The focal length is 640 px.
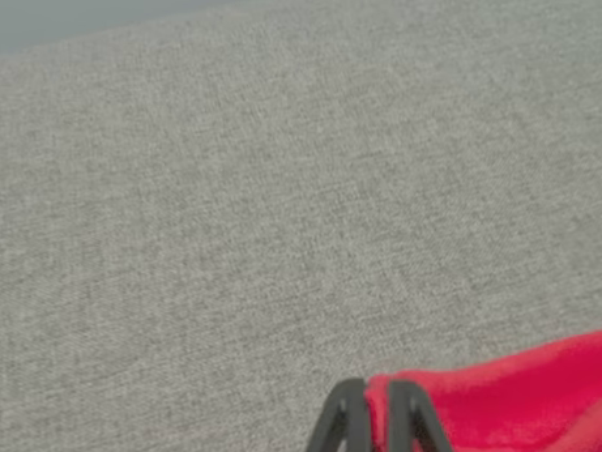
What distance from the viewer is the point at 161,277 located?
172 millimetres

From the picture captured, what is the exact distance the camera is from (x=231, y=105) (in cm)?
22.5

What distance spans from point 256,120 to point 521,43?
0.096 m

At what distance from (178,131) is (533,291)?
12.4 cm

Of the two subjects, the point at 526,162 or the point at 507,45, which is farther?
the point at 507,45

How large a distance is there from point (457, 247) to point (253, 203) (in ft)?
0.193

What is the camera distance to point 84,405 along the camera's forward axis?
148 mm

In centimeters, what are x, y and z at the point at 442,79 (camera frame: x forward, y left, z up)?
(21.9, -4.7, 4.8)

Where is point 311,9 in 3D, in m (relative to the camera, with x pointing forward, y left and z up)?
(0.268, -0.006, 0.082)

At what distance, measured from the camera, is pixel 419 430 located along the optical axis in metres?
0.089

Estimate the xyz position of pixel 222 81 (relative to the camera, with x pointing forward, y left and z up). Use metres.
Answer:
(0.236, 0.025, 0.048)

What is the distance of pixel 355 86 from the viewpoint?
222 mm

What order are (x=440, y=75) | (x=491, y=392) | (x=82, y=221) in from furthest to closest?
1. (x=440, y=75)
2. (x=82, y=221)
3. (x=491, y=392)

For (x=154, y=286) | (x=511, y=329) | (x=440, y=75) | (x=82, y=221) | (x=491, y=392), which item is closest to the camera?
(x=491, y=392)

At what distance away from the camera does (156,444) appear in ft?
0.452

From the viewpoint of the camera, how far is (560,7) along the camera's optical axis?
0.805 feet

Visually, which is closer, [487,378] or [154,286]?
[487,378]

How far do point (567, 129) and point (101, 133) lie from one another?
146 mm

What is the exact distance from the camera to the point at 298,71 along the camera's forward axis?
235mm

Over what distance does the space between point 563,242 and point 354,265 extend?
0.055 m

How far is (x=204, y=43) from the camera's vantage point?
0.259 m

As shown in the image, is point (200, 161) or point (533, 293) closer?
point (533, 293)

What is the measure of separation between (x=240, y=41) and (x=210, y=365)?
0.146m
